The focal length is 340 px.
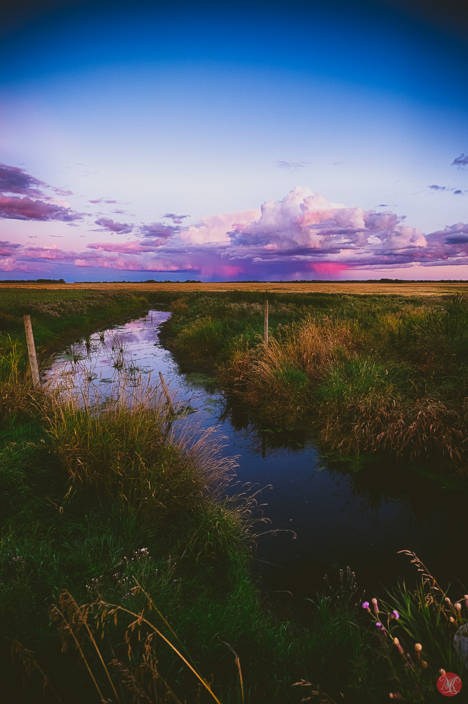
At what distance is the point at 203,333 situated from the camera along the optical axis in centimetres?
1669

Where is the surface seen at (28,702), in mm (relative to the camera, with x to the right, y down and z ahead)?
(-1299, 2212, 2133)

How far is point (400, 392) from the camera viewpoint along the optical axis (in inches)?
314

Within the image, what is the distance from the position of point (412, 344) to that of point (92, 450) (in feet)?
31.5

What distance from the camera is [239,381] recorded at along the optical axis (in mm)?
11805

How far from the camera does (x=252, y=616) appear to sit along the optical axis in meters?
3.21

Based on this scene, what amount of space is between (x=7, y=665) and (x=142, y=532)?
1886 millimetres

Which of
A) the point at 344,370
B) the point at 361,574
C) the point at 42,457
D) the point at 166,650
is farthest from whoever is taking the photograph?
the point at 344,370

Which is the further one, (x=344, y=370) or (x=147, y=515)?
(x=344, y=370)

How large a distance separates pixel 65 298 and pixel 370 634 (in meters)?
43.5

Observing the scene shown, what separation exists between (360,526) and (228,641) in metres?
3.16

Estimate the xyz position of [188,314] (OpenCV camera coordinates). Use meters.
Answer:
(-3.83, -3.15, 28.22)

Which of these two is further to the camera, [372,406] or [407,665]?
[372,406]

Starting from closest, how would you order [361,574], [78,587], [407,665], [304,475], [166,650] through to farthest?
[407,665]
[166,650]
[78,587]
[361,574]
[304,475]

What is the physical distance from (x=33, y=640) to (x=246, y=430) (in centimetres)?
658

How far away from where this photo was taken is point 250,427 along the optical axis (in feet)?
29.7

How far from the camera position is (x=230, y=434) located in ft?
28.0

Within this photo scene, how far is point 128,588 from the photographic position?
3.00 m

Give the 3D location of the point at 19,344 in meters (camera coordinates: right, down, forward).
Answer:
(-8.16, -0.28, 12.82)

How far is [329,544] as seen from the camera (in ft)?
15.8

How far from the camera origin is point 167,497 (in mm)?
4711

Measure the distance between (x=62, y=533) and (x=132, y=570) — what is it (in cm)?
121

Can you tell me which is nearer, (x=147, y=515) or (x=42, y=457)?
(x=147, y=515)
